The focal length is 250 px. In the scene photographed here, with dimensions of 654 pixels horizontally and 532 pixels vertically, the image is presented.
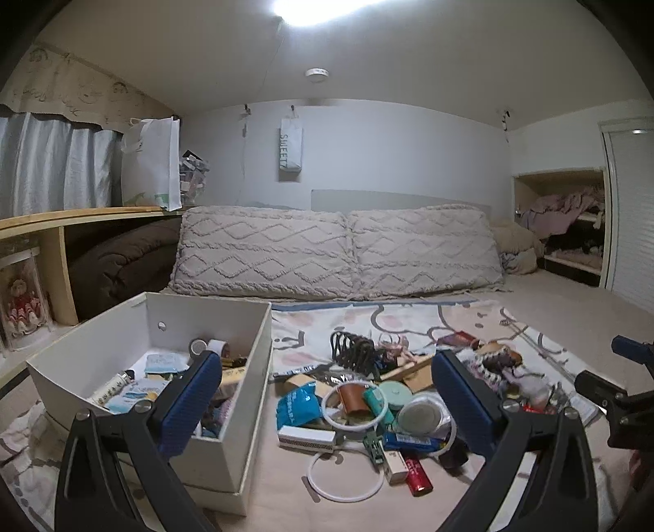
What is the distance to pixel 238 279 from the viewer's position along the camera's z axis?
0.777 metres

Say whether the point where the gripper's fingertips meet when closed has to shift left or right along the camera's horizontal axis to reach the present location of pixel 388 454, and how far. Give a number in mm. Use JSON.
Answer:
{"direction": "right", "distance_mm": 69}

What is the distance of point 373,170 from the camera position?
1.283 meters

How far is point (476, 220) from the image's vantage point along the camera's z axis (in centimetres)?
95.2

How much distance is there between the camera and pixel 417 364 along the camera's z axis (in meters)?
0.353

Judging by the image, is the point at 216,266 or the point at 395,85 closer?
the point at 216,266

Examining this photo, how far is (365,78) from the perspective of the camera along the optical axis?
93.3 centimetres

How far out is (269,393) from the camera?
0.349 m

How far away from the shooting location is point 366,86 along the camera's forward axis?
1.011 metres

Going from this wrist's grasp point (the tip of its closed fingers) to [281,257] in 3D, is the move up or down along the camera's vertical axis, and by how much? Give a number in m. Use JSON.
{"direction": "up", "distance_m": 0.111}

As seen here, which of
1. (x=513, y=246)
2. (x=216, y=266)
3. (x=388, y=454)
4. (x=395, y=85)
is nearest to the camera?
(x=388, y=454)

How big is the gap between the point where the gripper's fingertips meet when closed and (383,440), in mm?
186

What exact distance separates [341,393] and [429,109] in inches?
63.21

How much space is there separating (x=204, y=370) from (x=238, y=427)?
110 mm

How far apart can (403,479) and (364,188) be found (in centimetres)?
133.5

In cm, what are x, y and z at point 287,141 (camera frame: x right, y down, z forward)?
(-18.4, -70.7, 113.6)

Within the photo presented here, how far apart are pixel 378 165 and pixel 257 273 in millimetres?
943

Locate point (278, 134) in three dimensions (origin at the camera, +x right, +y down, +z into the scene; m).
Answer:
(-0.251, -0.808, 1.214)

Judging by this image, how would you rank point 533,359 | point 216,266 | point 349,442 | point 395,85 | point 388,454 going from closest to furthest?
point 388,454 < point 349,442 < point 533,359 < point 216,266 < point 395,85

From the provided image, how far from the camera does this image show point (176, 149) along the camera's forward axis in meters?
0.762

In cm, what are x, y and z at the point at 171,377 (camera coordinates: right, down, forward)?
(-23.6, 14.9, 31.5)

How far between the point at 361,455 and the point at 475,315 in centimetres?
51.9

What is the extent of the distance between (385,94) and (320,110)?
0.380 m

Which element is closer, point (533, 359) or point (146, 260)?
point (533, 359)

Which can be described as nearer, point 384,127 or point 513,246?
point 513,246

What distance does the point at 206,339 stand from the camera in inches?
16.41

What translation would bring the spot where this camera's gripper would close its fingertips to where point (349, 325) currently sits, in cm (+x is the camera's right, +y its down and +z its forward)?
(5.8, 6.9, 43.8)
